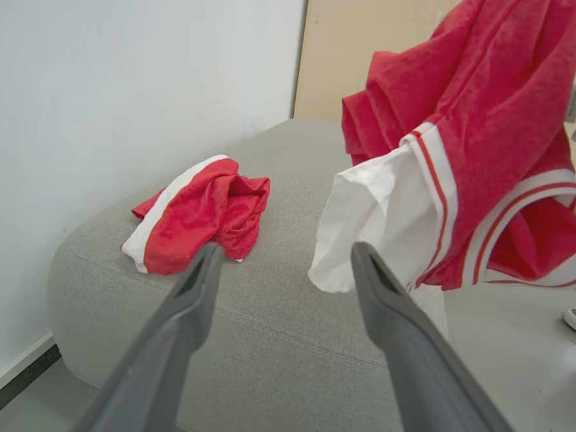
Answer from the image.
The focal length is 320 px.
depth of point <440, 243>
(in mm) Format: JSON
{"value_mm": 222}
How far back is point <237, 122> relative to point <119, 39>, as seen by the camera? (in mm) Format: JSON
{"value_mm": 489}
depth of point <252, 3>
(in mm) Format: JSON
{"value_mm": 960}
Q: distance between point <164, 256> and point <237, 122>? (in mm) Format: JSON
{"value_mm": 780}
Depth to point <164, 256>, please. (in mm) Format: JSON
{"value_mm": 365}
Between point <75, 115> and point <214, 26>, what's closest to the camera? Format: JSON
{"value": "point <75, 115>"}
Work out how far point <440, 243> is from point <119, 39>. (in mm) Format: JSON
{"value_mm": 640}
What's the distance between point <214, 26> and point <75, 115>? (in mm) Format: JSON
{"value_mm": 471}
